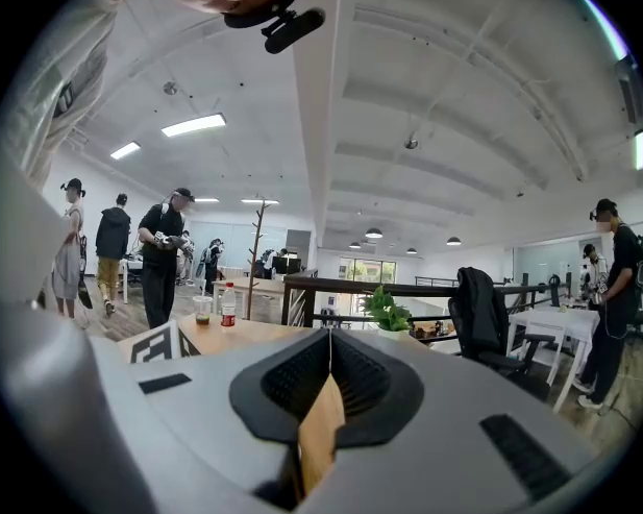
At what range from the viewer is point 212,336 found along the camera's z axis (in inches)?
21.51

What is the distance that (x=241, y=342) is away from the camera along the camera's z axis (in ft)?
1.819

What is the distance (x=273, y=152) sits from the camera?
332.9 cm

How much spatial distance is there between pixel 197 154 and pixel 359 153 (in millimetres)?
4277

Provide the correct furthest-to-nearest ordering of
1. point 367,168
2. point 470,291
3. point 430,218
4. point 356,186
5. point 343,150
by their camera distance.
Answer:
1. point 430,218
2. point 356,186
3. point 367,168
4. point 343,150
5. point 470,291

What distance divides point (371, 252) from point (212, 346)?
6538 millimetres

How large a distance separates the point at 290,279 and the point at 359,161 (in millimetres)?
3491

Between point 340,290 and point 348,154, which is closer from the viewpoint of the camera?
point 340,290

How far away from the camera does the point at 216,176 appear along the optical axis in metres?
4.428

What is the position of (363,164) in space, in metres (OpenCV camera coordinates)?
(0.987, -2.228, 3.361)

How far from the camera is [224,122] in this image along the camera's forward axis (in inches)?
59.28

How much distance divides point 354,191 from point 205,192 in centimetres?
589.0

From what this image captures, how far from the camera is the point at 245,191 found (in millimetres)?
5610

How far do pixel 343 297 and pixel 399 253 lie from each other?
3254mm

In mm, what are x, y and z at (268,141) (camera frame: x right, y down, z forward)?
(-1200, -2550, 2928)

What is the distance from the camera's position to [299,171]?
406.6cm

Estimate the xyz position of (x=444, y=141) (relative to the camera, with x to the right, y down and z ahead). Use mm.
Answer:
(2327, -2208, 2085)

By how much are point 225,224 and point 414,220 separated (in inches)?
293.21

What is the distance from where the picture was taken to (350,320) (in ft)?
3.190

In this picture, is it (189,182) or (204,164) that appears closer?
(204,164)

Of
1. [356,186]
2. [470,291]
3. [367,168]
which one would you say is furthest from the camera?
[356,186]

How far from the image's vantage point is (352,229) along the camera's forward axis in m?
6.484

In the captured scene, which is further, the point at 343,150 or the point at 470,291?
the point at 343,150
